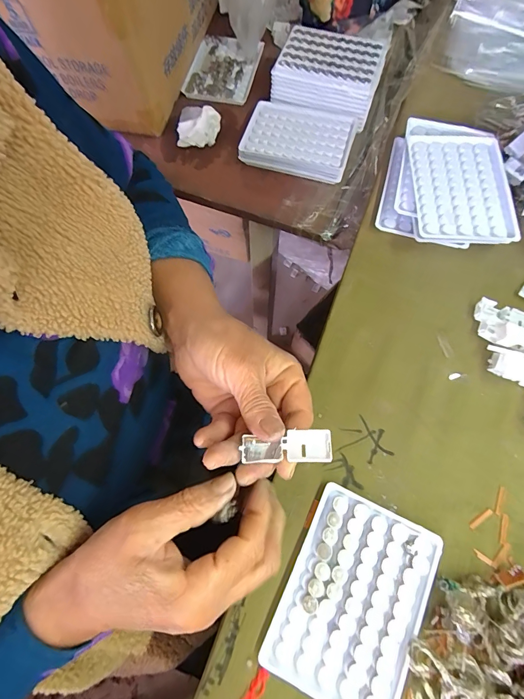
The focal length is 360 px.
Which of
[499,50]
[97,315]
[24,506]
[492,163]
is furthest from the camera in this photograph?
[499,50]

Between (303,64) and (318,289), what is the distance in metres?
0.779

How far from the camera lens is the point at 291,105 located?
1.511ft

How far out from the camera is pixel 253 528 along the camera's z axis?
0.687ft

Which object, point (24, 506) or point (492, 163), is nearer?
point (24, 506)

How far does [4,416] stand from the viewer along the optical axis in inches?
8.51

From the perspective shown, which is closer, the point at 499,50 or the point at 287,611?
the point at 287,611

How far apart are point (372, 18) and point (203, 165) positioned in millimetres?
328

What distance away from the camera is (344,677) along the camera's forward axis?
9.73 inches

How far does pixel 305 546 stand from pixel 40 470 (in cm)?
19.3

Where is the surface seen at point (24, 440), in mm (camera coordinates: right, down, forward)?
(-144, 55, 220)

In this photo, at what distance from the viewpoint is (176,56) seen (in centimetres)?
46.1

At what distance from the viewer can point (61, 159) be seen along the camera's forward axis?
0.212m

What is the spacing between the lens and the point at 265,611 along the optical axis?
26.2 cm

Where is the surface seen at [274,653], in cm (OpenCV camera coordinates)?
(0.9, 21.1, 25.1)

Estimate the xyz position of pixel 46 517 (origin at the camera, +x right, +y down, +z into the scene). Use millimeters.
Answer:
(-124, 97, 208)

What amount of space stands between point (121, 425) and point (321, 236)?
30.1cm

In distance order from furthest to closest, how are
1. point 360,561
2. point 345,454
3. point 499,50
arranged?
point 499,50, point 345,454, point 360,561

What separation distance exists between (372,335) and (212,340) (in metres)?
0.162

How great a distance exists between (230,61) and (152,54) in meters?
0.145

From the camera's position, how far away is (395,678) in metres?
0.239

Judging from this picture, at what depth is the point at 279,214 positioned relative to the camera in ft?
1.423

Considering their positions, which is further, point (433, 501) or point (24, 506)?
point (433, 501)
